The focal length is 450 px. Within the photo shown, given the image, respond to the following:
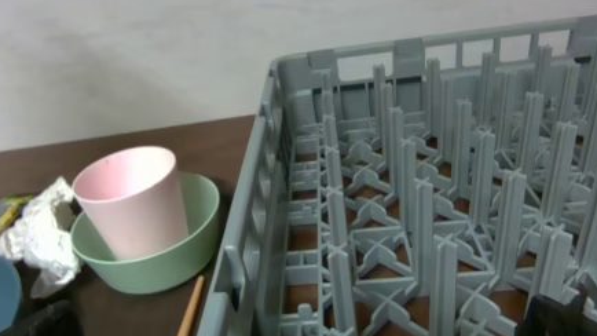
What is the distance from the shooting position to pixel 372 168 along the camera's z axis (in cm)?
45.0

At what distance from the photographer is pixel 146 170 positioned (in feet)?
1.15

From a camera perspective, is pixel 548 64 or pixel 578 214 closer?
pixel 578 214

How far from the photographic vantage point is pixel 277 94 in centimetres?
45.6

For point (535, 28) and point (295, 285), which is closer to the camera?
point (295, 285)

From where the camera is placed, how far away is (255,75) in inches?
23.52

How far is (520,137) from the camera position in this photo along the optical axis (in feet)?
1.25

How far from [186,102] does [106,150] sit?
12.4 centimetres

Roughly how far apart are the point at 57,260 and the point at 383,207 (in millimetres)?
268

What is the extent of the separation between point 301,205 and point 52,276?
206 mm

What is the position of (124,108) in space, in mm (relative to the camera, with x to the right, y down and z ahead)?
(-242, -83, 618)

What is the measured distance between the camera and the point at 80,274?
372mm

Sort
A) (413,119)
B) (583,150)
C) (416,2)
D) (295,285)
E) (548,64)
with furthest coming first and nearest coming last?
(416,2)
(413,119)
(548,64)
(583,150)
(295,285)

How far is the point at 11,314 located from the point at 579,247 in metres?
0.40

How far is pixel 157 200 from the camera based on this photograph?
30.9 centimetres

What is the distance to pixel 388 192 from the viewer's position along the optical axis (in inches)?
16.40

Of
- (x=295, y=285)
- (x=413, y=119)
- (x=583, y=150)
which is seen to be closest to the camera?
(x=295, y=285)

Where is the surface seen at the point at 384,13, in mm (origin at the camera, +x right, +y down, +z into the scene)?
(107, -193, 561)

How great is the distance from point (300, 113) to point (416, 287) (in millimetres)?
271

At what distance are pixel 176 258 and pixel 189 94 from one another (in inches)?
13.41

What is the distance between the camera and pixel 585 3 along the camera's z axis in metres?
0.56

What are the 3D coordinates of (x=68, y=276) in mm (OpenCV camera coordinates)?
(-174, 82, 332)

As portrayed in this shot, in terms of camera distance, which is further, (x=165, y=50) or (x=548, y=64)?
(x=165, y=50)
